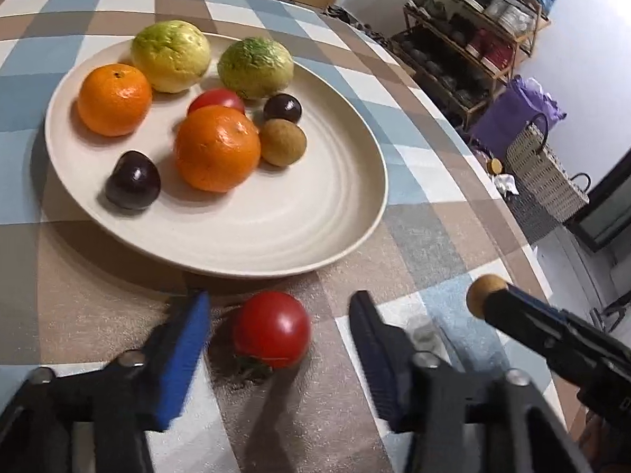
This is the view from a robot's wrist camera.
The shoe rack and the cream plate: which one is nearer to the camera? cream plate
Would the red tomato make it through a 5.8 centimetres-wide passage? Yes.
